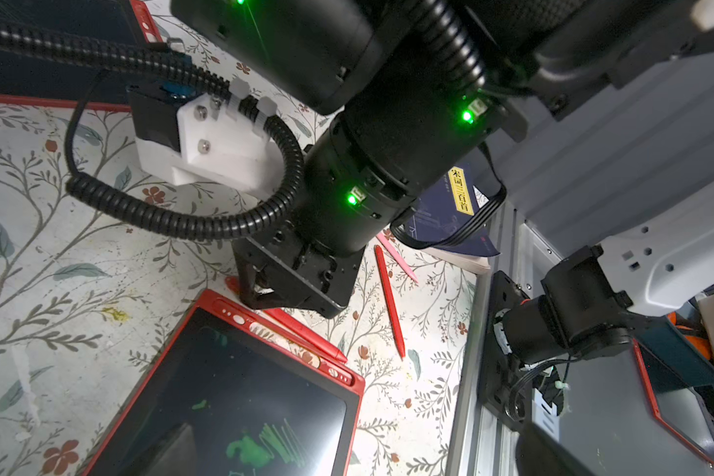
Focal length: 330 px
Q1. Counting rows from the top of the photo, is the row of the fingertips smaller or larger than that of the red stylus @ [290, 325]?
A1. larger

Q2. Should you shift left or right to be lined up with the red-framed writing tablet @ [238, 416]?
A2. left

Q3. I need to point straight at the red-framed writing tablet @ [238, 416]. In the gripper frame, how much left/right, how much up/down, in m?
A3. 0.072 m to the left and 0.094 m down

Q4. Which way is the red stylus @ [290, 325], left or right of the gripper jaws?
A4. left

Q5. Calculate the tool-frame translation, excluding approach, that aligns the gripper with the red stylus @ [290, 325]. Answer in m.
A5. 0.048 m to the left and 0.078 m down

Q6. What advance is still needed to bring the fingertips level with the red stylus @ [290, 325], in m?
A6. 0.144 m

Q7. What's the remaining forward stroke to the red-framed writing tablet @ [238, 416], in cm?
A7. 8.1 cm

